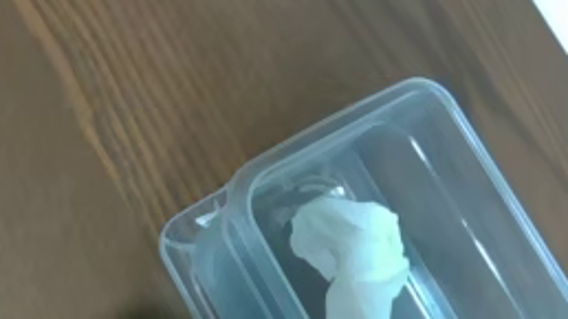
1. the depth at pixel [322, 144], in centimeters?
That's 38.0 centimeters.
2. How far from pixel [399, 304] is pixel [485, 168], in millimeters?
It's about 100 millimeters.
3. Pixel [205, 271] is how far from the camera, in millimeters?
Approximately 388 millimeters.
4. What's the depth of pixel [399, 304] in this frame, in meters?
0.443 meters or so.
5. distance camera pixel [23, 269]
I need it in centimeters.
Roughly 35.3 centimeters.
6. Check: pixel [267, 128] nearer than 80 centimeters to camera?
Yep.
